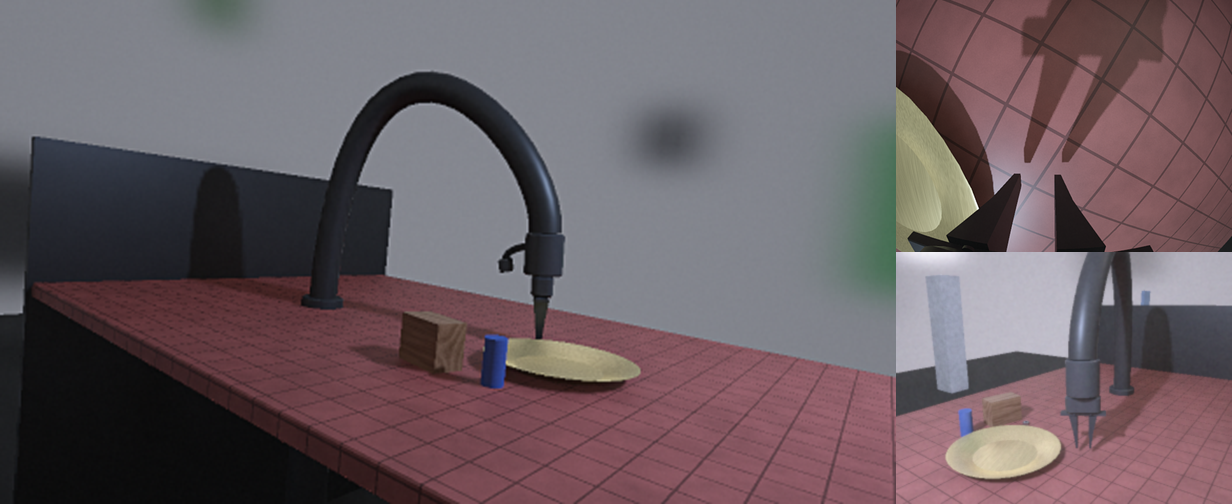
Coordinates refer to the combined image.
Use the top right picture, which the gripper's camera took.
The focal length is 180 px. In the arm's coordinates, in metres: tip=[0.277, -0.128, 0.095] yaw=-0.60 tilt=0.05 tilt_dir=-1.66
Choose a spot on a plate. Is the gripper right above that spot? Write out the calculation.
Plate: pixel (897, 165)
Going straight down, the gripper lands at: (1038, 172)
Error right in the image ≈ -0.144 m
Error up in the image ≈ -0.003 m
Image right, in the arm's axes = (cos(yaw), sin(yaw)) = (cos(-0.60), sin(-0.60)) = (0.825, -0.565)
Image up, in the arm's axes = (-sin(yaw), cos(yaw)) = (0.565, 0.825)
Move = error right × image right + error up × image up = -0.144 × (0.825, -0.565) + (-0.003) × (0.565, 0.825) = (-0.120, 0.079) m
Goal = tip + move = (0.277, -0.128) + (-0.120, 0.079) = (0.157, -0.049) m
Length of the move = √((-0.120)² + 0.079²) = 0.144 m
Lined up (within 0.02 m)? 0.144 ≥ 0.02, so no
